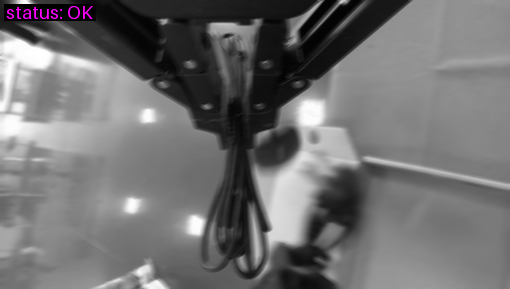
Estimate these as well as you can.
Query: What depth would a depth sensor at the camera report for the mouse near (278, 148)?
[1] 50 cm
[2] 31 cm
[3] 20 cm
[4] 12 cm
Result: [1]
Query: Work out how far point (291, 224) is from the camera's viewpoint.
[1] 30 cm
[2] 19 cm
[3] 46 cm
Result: [3]
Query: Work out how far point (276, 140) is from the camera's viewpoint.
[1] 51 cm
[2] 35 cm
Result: [1]
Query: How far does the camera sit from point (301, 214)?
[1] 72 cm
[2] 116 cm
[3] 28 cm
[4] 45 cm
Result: [4]
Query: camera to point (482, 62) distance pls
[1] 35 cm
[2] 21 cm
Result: [1]
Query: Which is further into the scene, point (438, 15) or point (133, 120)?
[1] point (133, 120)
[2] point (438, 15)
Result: [1]
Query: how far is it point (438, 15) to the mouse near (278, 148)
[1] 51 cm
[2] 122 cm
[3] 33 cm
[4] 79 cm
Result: [3]
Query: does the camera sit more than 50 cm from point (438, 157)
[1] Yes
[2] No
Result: [2]
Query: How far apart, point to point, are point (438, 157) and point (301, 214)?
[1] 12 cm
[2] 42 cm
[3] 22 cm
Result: [3]
